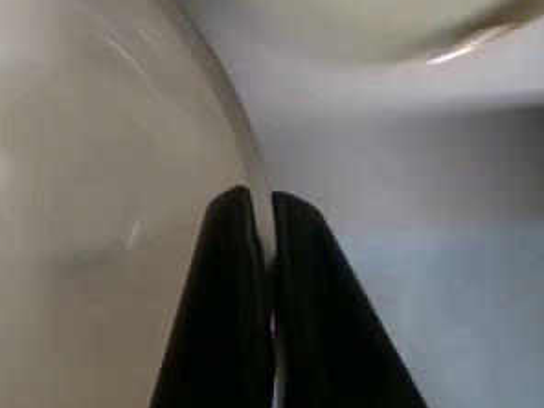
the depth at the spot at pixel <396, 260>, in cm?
~63.6 cm
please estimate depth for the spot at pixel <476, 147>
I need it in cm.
~51.6 cm
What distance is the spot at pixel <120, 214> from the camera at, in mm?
~162 mm
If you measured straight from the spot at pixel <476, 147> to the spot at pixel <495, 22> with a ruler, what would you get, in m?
~0.277 m
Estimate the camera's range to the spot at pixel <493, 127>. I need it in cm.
~51.6 cm
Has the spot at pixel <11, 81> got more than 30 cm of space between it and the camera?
no
